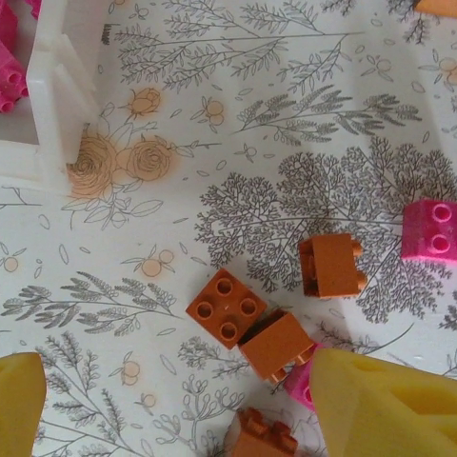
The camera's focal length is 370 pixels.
Question: If the image were rotated 180 degrees, which side of the orange-brown brick at (226,308) would the pink brick at (438,228) be on, left or right?
Answer: Left

Question: Fill the blank with left or right so the sentence is incorrect for the camera view: 'The gripper is not to the ___ of the pink brick at (438,228).'
Answer: Left

